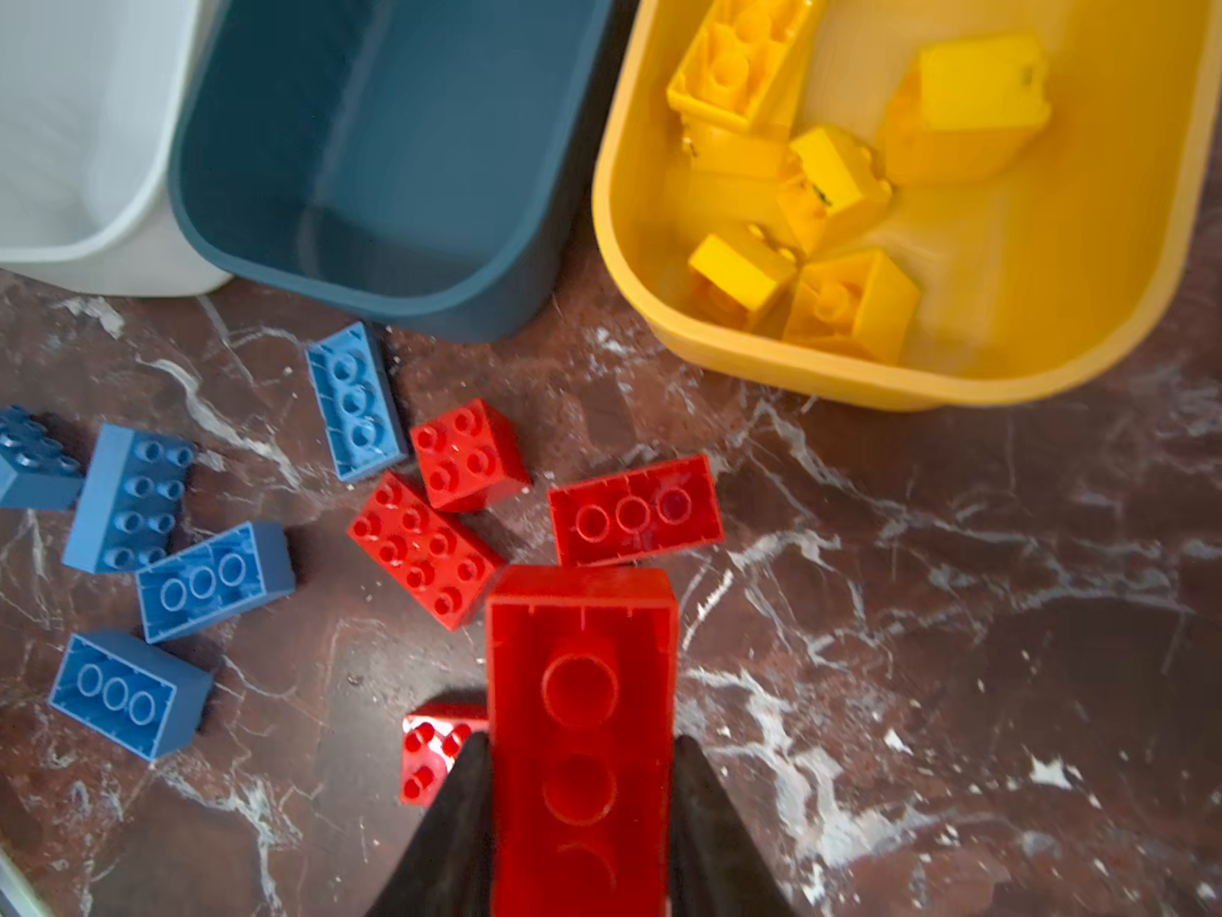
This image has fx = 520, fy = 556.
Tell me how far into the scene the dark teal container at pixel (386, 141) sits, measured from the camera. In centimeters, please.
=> The dark teal container at pixel (386, 141) lies at roughly 26.5 centimeters from the camera.
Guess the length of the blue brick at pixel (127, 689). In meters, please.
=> The length of the blue brick at pixel (127, 689) is about 0.071 meters.
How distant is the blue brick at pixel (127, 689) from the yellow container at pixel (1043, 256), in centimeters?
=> Measured point to point, the yellow container at pixel (1043, 256) and the blue brick at pixel (127, 689) are 40.6 centimeters apart.
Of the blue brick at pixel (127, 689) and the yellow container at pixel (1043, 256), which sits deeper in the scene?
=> Between the yellow container at pixel (1043, 256) and the blue brick at pixel (127, 689), the one that lies farther from the camera is the blue brick.
